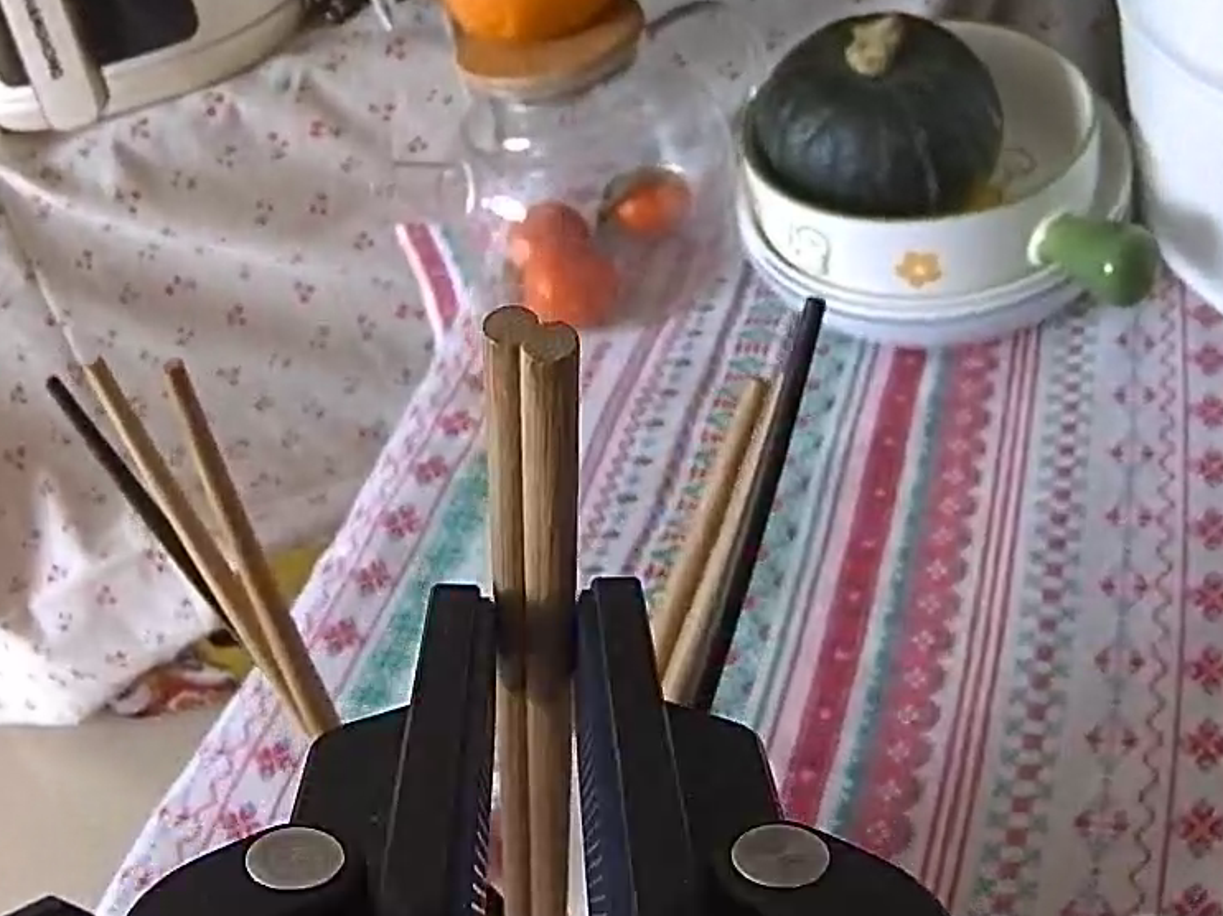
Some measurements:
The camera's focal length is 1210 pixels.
To grasp the green squash, the gripper must open about 4.1 in.
The green squash sits 17.8 in from the camera.
